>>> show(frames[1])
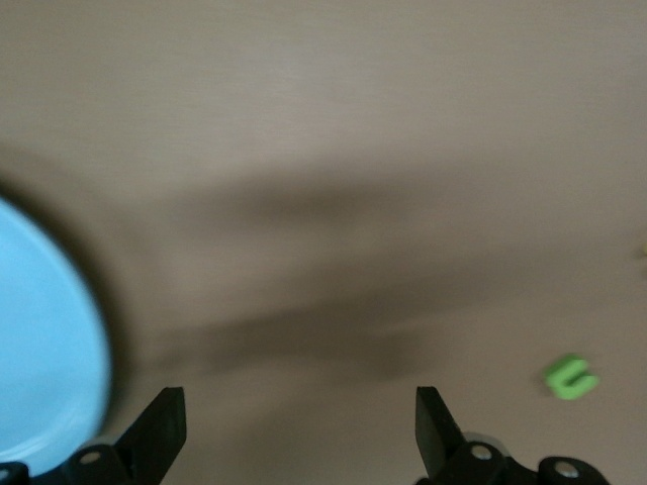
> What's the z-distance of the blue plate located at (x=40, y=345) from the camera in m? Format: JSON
{"answer_m": 0.206}
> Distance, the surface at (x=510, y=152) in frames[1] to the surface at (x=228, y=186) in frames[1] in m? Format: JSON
{"answer_m": 0.150}
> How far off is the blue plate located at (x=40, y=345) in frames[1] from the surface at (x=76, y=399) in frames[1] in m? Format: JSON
{"answer_m": 0.035}
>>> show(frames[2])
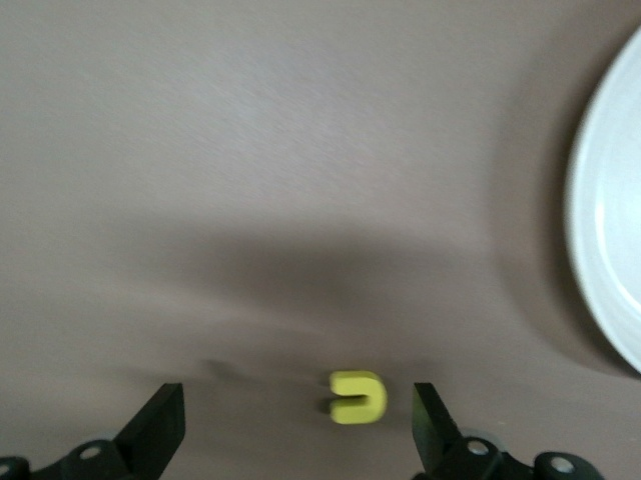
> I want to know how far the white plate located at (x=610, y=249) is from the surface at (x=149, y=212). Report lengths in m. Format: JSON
{"answer_m": 0.209}
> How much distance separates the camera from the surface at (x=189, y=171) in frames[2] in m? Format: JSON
{"answer_m": 0.169}
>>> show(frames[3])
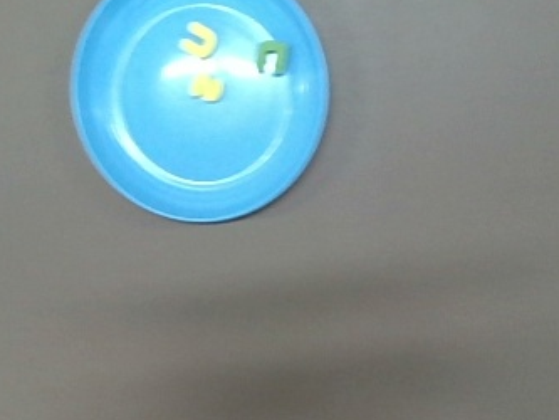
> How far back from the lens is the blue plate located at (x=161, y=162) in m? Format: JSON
{"answer_m": 0.531}
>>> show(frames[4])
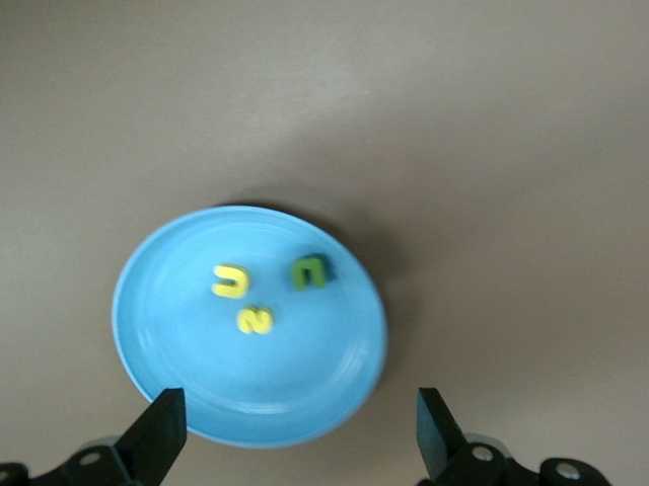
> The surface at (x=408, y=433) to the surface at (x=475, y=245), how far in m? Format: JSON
{"answer_m": 0.174}
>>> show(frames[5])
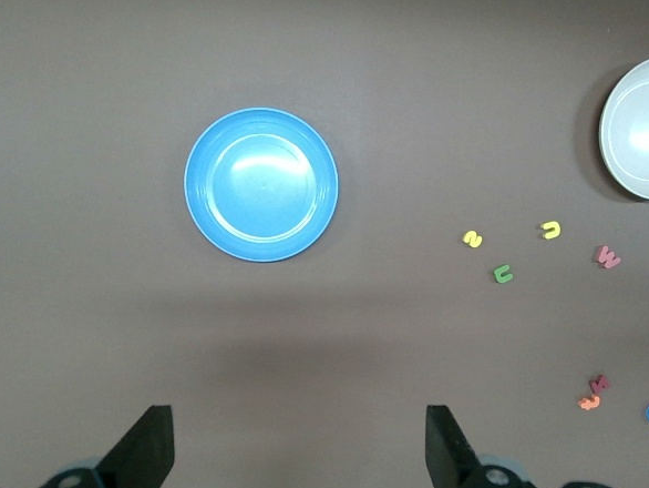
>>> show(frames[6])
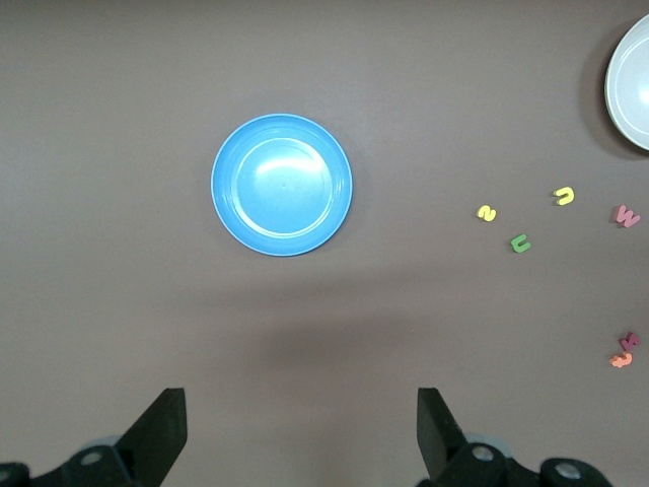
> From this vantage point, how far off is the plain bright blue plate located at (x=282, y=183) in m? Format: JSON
{"answer_m": 0.568}
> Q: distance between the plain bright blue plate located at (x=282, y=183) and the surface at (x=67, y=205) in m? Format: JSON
{"answer_m": 0.320}
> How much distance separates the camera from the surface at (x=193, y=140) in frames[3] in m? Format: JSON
{"answer_m": 0.529}
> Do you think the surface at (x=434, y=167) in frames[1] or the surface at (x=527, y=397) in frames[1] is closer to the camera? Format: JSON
{"answer": "surface at (x=434, y=167) in frames[1]"}
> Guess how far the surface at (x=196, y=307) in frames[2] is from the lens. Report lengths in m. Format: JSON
{"answer_m": 0.177}
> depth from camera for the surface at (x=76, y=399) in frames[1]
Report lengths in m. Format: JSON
{"answer_m": 0.210}
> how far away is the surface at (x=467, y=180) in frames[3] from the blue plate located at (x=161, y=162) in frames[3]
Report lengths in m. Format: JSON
{"answer_m": 0.245}
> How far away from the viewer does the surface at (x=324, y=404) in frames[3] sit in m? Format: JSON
{"answer_m": 0.554}
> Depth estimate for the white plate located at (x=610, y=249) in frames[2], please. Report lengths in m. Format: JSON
{"answer_m": 0.176}
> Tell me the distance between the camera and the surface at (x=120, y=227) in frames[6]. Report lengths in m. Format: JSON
{"answer_m": 0.579}
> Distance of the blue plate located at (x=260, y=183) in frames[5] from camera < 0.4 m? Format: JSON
{"answer": false}
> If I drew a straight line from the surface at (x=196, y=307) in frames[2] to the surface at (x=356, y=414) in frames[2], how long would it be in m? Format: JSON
{"answer_m": 0.090}
